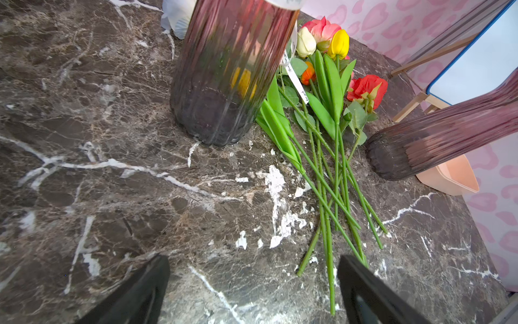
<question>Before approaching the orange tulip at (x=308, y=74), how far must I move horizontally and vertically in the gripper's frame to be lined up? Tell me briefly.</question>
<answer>You'd move 4.0 in right and 2.8 in up.</answer>
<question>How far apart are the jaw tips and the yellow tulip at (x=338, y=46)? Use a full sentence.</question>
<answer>The distance from the fingertips to the yellow tulip at (x=338, y=46) is 14.6 in.</answer>
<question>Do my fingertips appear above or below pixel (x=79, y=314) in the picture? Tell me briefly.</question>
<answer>The fingertips appear above pixel (x=79, y=314) in the picture.</answer>
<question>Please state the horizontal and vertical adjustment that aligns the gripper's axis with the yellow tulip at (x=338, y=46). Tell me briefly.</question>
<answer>Shift 6.1 in right and 4.5 in up.</answer>
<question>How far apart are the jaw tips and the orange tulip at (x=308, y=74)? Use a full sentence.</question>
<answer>The distance from the fingertips to the orange tulip at (x=308, y=74) is 12.9 in.</answer>
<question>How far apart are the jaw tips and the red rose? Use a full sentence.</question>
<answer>The distance from the fingertips to the red rose is 17.2 in.</answer>
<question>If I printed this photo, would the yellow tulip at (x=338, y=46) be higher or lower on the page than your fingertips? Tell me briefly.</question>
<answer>The yellow tulip at (x=338, y=46) is higher in the photo.</answer>
